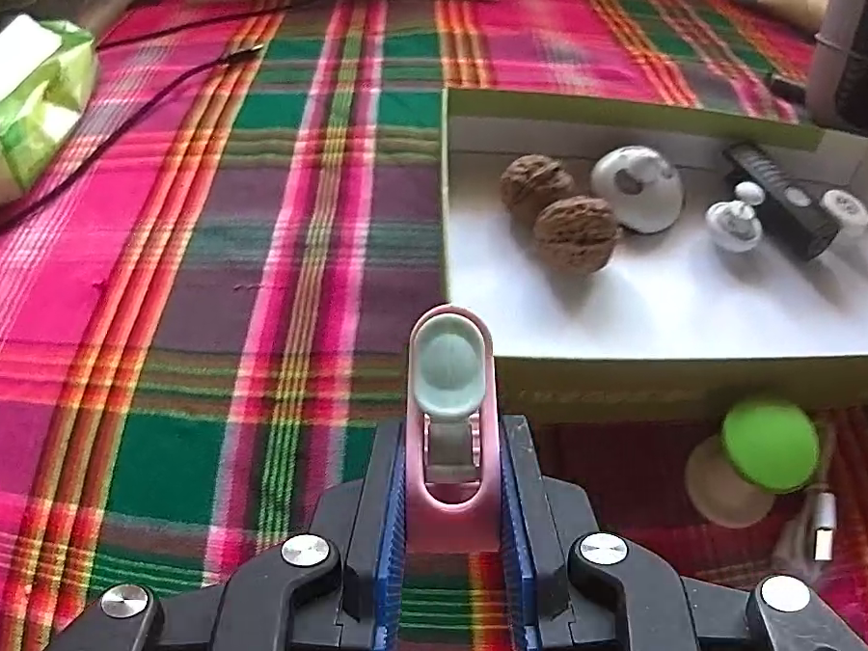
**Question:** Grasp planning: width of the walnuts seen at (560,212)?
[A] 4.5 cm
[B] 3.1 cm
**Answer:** [B]

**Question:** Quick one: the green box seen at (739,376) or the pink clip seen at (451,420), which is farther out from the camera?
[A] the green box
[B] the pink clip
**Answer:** [A]

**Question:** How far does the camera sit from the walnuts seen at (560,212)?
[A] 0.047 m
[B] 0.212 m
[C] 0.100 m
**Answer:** [B]

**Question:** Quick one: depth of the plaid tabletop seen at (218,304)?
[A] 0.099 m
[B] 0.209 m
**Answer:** [B]

